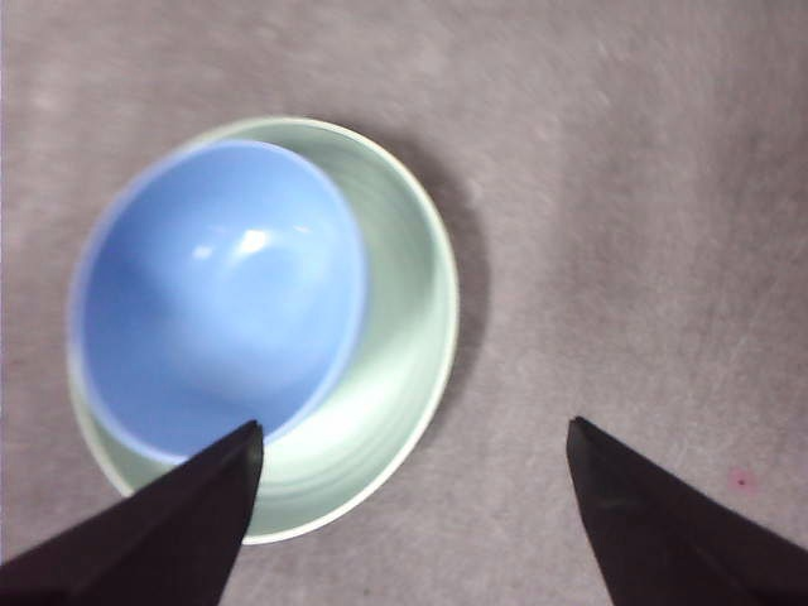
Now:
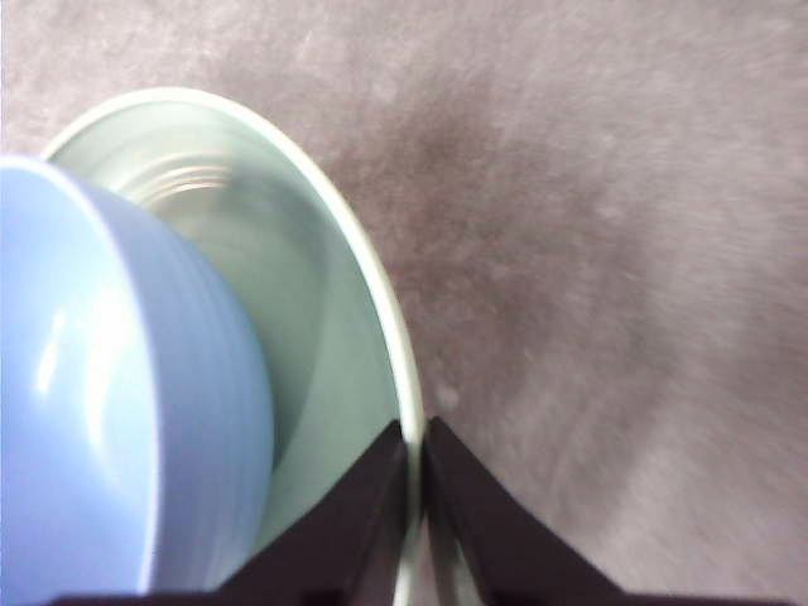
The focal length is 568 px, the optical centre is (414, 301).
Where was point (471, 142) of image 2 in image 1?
[109, 120]
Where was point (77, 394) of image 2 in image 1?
out of view
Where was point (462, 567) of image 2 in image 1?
on the gripper
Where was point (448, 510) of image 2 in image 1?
on the gripper
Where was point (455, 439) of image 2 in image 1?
on the gripper
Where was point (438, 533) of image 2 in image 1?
on the gripper
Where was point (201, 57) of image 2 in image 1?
out of view
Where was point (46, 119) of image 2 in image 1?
out of view
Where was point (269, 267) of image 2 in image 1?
out of view
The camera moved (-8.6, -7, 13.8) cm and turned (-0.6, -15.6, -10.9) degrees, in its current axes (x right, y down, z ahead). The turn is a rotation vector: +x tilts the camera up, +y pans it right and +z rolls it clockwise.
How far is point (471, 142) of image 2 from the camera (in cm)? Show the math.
Match in image 1: (109, 120)
Lens distortion: small
With the camera's turn undone = (109, 120) rotated by (0.6, 15.6, 10.9) degrees = (320, 94)
Shift in x = 320 - 471 = -151 px
Pixels from centre = 320 - 414 = -94 px
Depth = (focal length * move right - pixels from centre * move ahead) / shift = (568 * (-8.6) - (-94) * 13.8) / (-151) = (-4884.8 - (-1297.2)) / (-151) = -3587.6 / (-151) = 23.8 cm
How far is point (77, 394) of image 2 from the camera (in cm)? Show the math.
Match in image 1: out of view, so can't triangulate
Depth ≈ 16.4 cm
